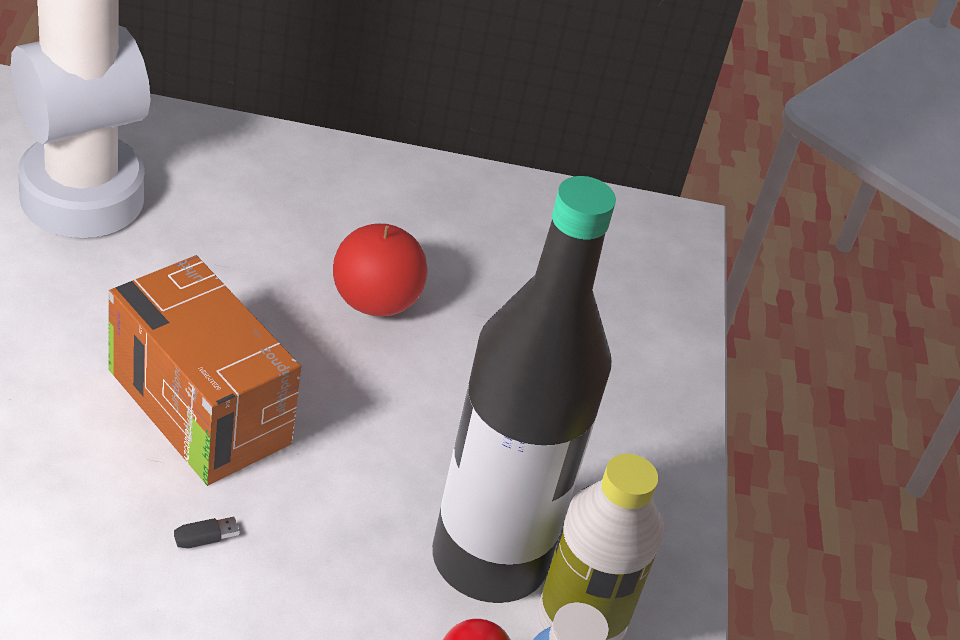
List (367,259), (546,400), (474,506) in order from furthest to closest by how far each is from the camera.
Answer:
(367,259) > (474,506) > (546,400)

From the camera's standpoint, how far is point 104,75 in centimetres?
110.1

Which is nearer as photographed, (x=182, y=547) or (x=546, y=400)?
(x=546, y=400)

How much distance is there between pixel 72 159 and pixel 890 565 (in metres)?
1.490

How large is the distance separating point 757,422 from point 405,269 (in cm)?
139.1

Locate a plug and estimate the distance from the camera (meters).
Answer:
[205, 532], 0.991 meters

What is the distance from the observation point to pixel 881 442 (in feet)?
7.983

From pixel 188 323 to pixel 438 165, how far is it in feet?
1.116

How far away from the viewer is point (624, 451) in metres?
1.108

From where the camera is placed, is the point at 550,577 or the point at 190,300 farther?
the point at 190,300

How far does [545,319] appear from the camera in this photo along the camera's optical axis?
33.68 inches

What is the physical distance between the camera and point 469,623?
0.935 metres

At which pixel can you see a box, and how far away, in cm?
(202, 368), 99.7 cm

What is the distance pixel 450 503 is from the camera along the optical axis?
0.969m

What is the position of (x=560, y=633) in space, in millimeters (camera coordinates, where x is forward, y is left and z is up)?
(859, -43, -168)

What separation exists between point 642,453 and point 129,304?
361 mm

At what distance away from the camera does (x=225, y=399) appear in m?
0.982

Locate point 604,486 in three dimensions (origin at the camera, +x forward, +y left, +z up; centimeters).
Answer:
(90.9, -7.0, -9.4)

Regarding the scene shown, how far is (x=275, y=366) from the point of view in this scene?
100.8 cm
